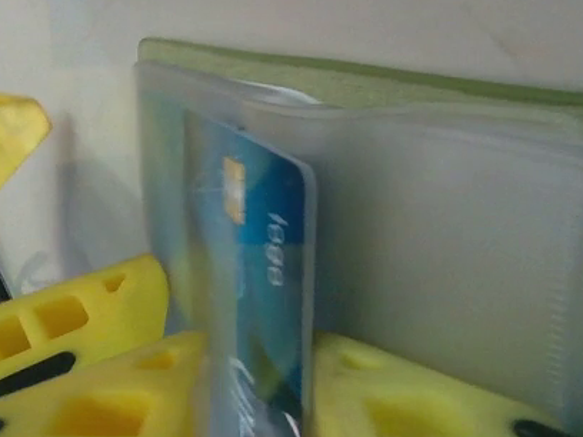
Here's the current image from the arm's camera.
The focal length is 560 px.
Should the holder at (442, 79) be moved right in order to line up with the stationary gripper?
no
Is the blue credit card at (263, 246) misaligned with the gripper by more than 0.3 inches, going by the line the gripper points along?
yes
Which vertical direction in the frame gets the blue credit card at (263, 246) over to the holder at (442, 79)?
up
